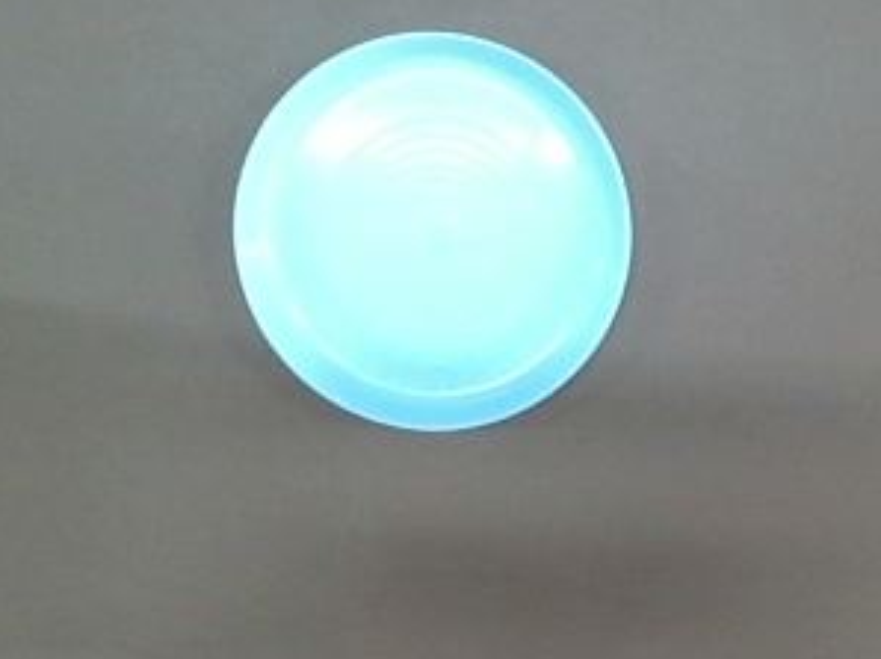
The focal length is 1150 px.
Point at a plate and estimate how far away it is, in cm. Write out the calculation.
Location: (430, 214)
Endpoints: (235, 231), (631, 231)
Size in pixels = 631 - 235 = 396 px
True size ~ 18.8 cm
Depth = focal length * true size / size in pixels = 1150 * 18.8 / 396 = 54.6 cm
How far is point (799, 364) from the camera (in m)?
0.57
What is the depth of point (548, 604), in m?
0.59
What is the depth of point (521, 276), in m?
0.55
